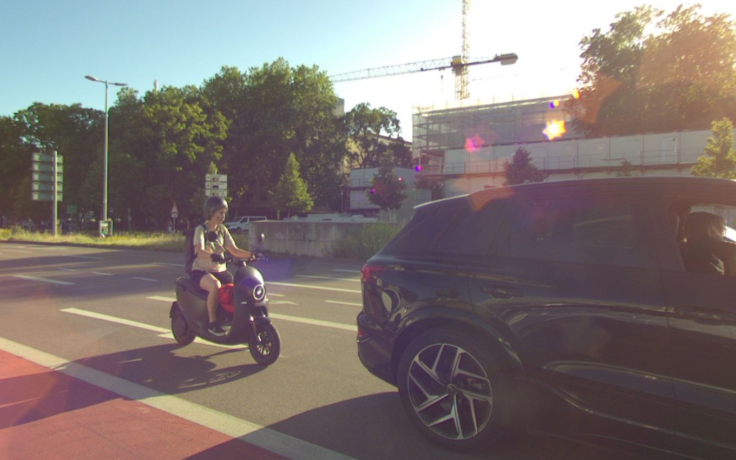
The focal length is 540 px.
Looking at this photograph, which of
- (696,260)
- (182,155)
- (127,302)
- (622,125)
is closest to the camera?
(696,260)

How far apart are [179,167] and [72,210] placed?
18.2 meters

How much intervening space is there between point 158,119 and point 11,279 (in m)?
50.9

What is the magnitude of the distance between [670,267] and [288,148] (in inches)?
2984

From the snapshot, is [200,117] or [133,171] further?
[200,117]

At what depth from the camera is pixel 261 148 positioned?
237 ft

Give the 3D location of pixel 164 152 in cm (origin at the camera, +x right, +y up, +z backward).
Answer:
(-2218, 812, -5656)

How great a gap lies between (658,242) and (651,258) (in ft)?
0.54

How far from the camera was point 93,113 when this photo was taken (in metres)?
75.4

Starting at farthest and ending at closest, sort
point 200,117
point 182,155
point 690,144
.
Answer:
point 200,117 > point 182,155 > point 690,144

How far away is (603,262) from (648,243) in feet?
0.76

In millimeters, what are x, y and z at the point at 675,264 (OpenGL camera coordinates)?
(1464, -155, -2765)

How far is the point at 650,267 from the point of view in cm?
298

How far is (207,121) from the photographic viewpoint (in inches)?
2587

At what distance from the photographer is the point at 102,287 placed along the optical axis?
439 inches

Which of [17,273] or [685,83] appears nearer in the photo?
[17,273]

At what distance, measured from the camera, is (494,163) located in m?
52.3

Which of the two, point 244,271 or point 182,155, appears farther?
point 182,155

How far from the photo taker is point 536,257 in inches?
130

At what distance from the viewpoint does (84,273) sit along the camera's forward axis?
45.6 feet

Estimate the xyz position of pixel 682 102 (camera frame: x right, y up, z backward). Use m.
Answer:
(31.41, 12.55, -57.38)

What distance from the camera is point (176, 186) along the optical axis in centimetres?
6027

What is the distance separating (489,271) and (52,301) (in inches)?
350
